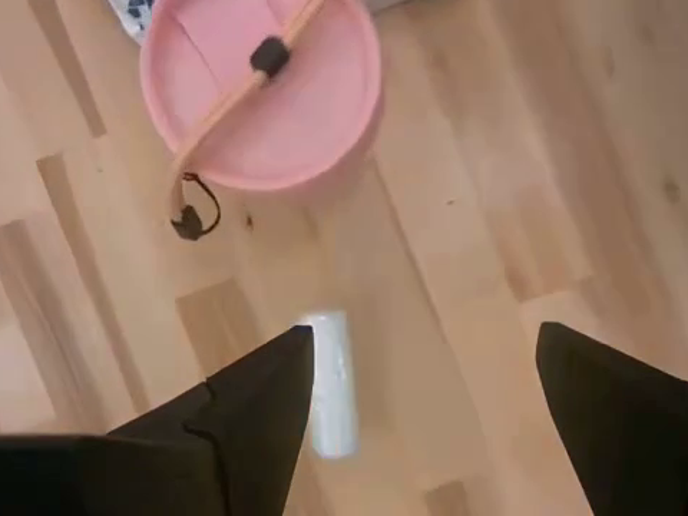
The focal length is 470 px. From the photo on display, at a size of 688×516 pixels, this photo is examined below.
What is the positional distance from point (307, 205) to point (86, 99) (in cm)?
13.7

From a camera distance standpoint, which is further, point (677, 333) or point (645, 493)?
point (677, 333)

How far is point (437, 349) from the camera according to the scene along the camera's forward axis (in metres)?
0.26

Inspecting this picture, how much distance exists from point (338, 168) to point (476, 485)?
0.20 meters

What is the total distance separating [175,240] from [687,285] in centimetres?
28.6

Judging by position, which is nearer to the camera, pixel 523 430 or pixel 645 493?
pixel 645 493

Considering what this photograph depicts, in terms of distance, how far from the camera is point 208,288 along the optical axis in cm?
26.7

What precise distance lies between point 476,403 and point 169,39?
0.23 meters

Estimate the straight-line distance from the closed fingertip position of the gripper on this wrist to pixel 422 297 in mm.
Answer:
150

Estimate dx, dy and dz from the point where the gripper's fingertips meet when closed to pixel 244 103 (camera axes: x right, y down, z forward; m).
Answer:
(-0.054, -0.073, 0.058)

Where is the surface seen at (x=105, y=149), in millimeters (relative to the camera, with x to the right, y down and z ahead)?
(-132, -60, 270)

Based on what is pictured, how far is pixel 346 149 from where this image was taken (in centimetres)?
16.7

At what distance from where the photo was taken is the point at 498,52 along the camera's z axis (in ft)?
0.82

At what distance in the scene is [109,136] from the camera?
270 mm

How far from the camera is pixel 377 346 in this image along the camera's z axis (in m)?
0.26

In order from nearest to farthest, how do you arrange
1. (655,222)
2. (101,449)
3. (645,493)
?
(101,449)
(645,493)
(655,222)

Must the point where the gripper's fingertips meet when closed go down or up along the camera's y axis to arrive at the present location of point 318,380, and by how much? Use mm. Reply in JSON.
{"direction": "down", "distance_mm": 45}

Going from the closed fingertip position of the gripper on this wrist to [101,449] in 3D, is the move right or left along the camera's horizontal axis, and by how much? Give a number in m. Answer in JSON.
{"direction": "left", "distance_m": 0.040}

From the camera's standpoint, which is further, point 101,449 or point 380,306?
point 380,306

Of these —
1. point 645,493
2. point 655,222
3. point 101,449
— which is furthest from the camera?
point 655,222

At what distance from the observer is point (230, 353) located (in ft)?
0.88

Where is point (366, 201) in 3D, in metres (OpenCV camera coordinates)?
(0.013, -0.031, 0.257)

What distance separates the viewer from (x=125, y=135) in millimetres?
269

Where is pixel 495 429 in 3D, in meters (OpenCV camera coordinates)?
(0.085, 0.096, 0.254)

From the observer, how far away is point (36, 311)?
0.28 meters

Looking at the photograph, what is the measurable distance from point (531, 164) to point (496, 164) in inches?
0.75
